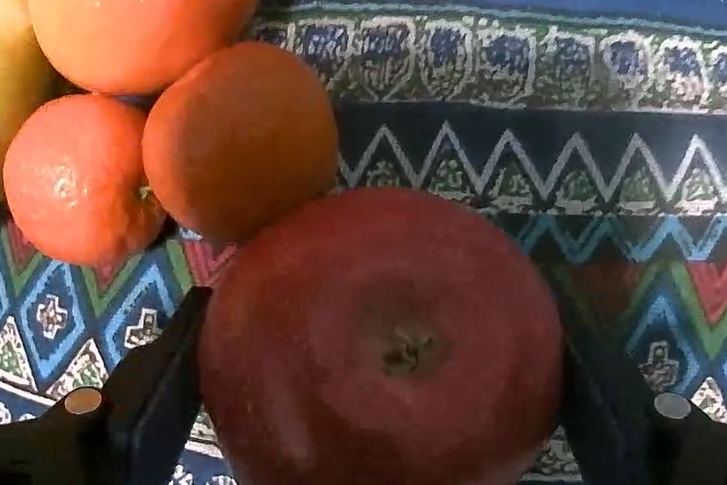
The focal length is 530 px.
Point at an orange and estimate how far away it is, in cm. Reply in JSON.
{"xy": [239, 142], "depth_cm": 10.5}
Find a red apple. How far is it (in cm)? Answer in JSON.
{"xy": [381, 338], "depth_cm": 7.3}
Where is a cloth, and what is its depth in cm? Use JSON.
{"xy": [704, 68], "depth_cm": 13.5}
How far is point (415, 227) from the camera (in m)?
0.086
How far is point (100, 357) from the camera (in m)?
0.134
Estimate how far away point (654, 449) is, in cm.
6.3
